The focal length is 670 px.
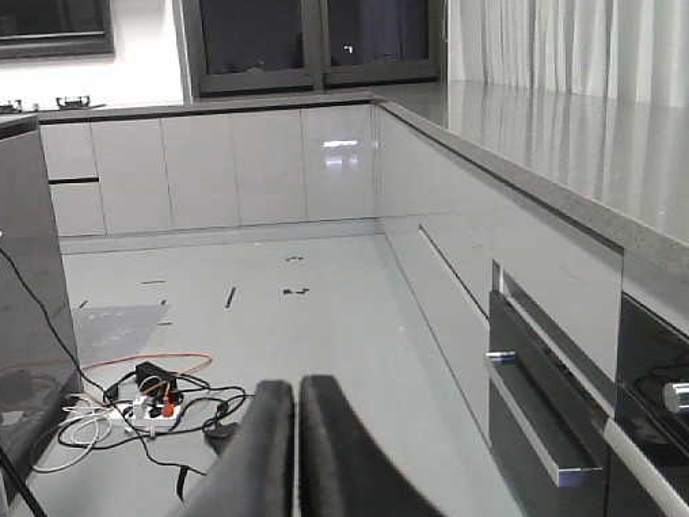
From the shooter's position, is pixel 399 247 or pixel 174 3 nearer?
pixel 399 247

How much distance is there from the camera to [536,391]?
50.65 inches

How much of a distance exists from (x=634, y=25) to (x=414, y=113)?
2.294ft

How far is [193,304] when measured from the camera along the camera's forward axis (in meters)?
3.007

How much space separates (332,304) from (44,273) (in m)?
1.317

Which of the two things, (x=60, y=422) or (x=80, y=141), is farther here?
(x=80, y=141)

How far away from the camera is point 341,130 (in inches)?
151.07

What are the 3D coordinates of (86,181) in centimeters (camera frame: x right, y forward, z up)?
(-151.0, 383.1, 45.3)

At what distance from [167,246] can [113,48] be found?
1.295 m

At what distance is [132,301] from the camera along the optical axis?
3084mm

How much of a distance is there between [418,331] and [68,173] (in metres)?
2.363

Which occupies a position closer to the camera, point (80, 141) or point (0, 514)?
point (0, 514)

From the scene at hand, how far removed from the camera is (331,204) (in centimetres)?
397.8

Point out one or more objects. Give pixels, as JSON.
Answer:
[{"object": "dark grey panel", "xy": [3, 267]}]

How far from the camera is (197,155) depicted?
3.825 metres

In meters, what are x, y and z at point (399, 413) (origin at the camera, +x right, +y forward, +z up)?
(0.163, 2.036, -0.464)

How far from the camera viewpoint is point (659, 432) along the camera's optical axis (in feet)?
2.615

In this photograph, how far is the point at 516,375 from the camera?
1.380 m
